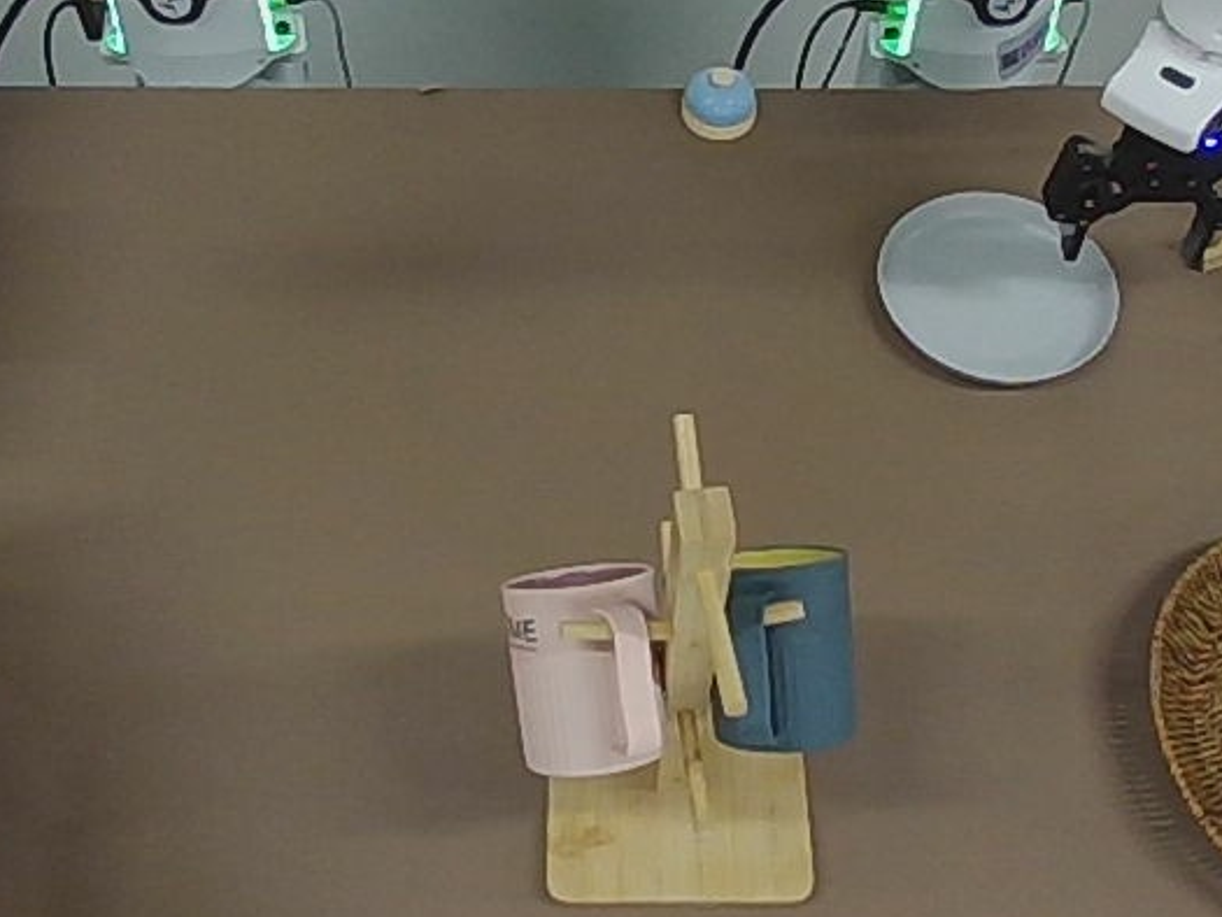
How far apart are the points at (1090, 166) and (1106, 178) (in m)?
0.050
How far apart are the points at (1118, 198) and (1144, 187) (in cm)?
2.0
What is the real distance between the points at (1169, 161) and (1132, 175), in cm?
4.1
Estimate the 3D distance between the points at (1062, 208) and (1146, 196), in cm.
5.6
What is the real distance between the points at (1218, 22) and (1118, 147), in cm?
14.2
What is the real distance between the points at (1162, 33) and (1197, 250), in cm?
21.3
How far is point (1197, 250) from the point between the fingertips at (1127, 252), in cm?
4.8
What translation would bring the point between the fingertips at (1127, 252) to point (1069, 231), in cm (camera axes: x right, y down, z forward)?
-5.3, -1.3, -2.8
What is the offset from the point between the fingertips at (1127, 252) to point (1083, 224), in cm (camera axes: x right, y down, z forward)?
-4.7, -1.7, -4.3
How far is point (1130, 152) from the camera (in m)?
0.975
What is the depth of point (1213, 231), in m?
1.034
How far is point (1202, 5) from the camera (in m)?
0.866
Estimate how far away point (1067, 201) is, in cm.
100.6
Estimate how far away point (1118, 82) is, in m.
0.895
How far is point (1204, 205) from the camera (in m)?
1.006
